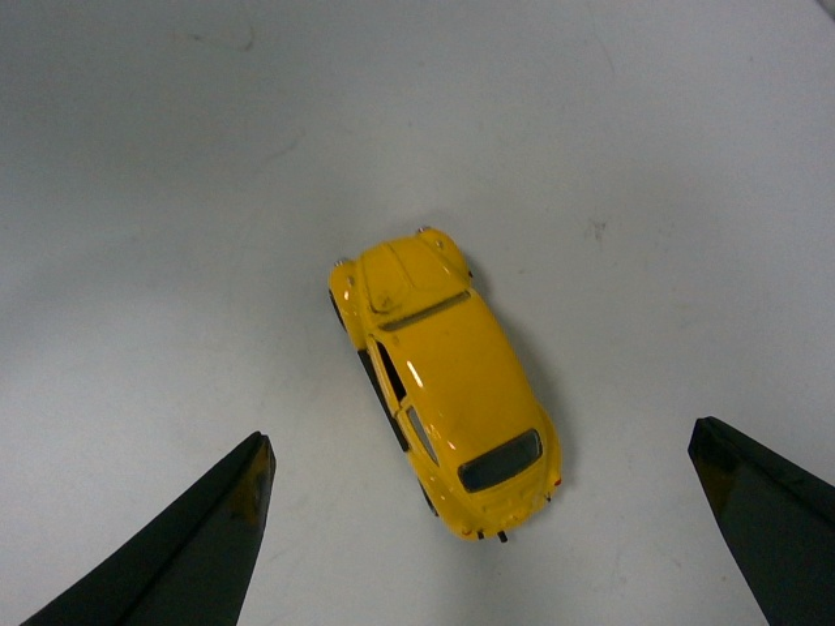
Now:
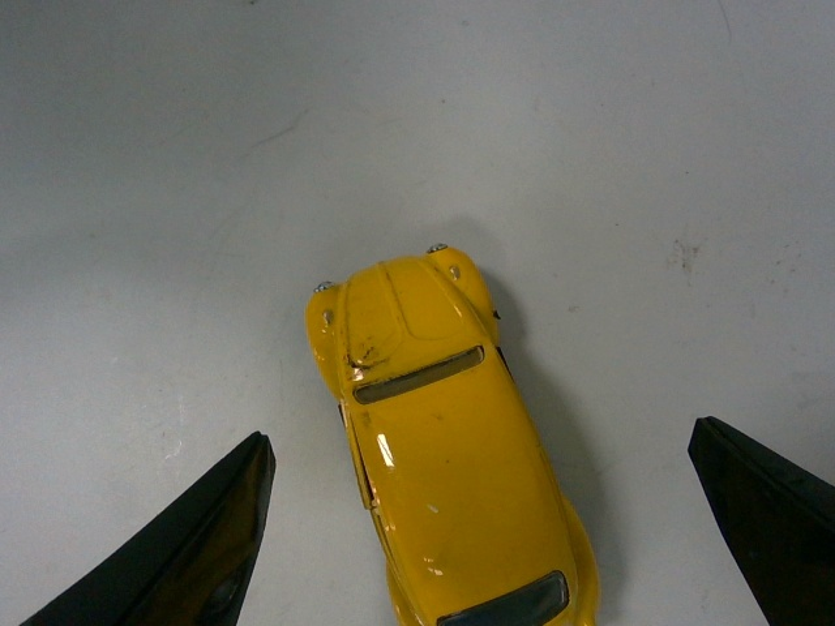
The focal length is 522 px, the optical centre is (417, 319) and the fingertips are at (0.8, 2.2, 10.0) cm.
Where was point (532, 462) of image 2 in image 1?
[512, 361]
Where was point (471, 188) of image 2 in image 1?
[439, 187]
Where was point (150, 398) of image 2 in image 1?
[201, 362]
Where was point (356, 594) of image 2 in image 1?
[385, 488]
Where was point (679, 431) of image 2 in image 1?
[602, 351]
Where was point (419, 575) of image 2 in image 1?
[442, 437]
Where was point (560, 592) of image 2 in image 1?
[536, 445]
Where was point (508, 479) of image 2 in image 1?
[496, 369]
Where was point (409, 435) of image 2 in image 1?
[427, 346]
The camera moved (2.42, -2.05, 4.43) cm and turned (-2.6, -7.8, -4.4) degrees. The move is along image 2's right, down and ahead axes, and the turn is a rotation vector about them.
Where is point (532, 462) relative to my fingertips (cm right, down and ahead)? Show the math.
Match in image 1: (512, 361)
Lens distortion: small
With the camera's turn undone = (512, 361) rotated by (2.6, 7.8, 4.4) degrees = (585, 348)
Shift in y = 348 − 462 = -114 px
Pixels from centre = 348 − 319 = 29 px
Depth = (focal length × move down − pixels from centre × move ahead) ÷ shift = (522 × (-2.05) − 29 × 4.43) ÷ (-114) = (-1070.1 − 128.47) ÷ (-114) = -1198.57 ÷ (-114) = 10.5 cm
Right of the camera = (x − centre x) × depth ÷ focal length = (532 − 417) × 10.5 ÷ 522 = 2.3 cm
Down from the camera = (y − centre y) × depth ÷ focal length = (462 − 319) × 10.5 ÷ 522 = 2.9 cm
From the fingertips = (right, down, depth) − fingertips = (2.3, 2.9, 10.5) − (0.8, 2.2, 10.0) = (1.5, 0.7, 0.5) cm
If I closed now, would that point be between the fingertips? yes
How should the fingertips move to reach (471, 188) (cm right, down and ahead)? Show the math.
Match in image 1: (439, 187)
Lens distortion: small
With the camera's turn undone = (439, 187) rotated by (2.6, 7.8, 4.4) degrees = (523, 164)
Shift in x = 523 − 471 = 52 px
Pixels from centre = 523 − 417 = 106 px
Depth = (focal length × move right − pixels from centre × move ahead) ÷ shift = (522 × 2.42 − 106 × 4.43) ÷ 52 = (1263.24 − 469.58) ÷ 52 = 793.66 ÷ 52 = 15.3 cm
Right of the camera = (x − centre x) × depth ÷ focal length = (471 − 417) × 15.3 ÷ 522 = 1.6 cm
Down from the camera = (y − centre y) × depth ÷ focal length = (188 − 319) × 15.3 ÷ 522 = -3.8 cm
From the fingertips = (right, down, depth) − fingertips = (1.6, -3.8, 15.3) − (0.8, 2.2, 10.0) = (0.8, -6.0, 5.3) cm
If I closed now, would that point be between the fingertips? no
